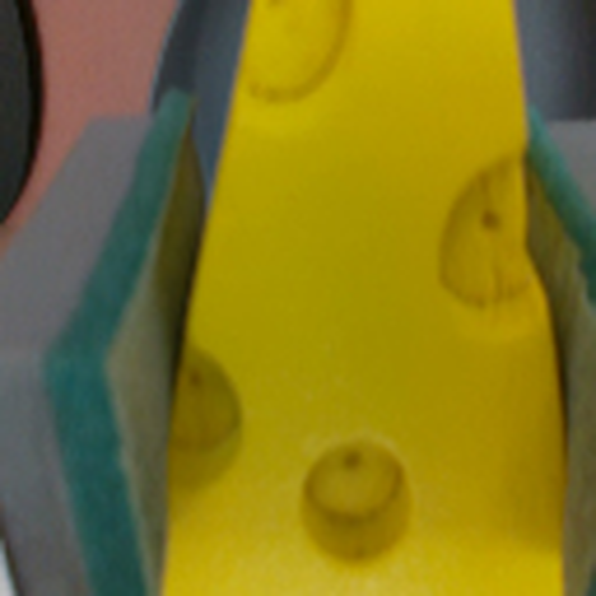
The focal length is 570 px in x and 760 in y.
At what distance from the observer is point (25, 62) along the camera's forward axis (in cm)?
17.2

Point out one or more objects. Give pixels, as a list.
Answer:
- yellow cheese wedge [351, 211]
